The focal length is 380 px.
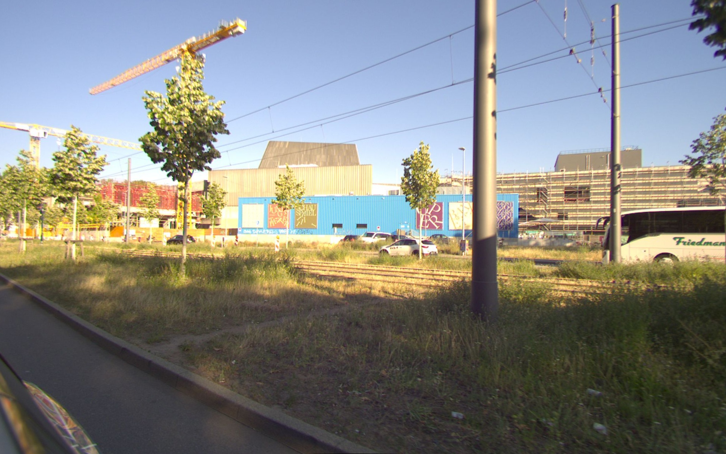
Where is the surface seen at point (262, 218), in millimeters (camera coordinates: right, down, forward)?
(-17285, -1244, 69183)

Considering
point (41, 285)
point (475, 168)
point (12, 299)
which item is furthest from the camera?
point (41, 285)

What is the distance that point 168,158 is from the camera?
396 inches

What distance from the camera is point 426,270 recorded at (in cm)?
1573

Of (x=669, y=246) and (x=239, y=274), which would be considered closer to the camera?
(x=239, y=274)

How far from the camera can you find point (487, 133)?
17.1 ft

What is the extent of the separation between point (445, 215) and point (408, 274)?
4903cm

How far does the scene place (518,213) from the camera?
58.2 metres

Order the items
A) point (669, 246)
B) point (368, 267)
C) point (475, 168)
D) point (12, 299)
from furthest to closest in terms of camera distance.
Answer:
point (669, 246) → point (368, 267) → point (12, 299) → point (475, 168)

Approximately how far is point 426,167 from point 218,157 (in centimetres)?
1163

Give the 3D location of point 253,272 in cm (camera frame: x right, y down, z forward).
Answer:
(-266, 116, 966)

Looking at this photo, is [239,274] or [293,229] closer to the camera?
[239,274]

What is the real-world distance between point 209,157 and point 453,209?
54195mm

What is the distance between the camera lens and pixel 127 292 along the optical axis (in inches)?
336

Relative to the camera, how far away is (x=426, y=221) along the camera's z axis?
61651mm

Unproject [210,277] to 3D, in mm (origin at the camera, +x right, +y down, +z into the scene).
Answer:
(-3799, 1317, 9776)

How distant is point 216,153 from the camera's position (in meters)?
10.0

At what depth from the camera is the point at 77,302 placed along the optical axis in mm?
7552

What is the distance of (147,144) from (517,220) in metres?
57.1

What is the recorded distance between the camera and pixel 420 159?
1962 centimetres

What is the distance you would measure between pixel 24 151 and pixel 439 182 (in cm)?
2505

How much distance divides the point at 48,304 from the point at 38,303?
58cm

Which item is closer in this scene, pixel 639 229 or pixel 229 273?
pixel 229 273
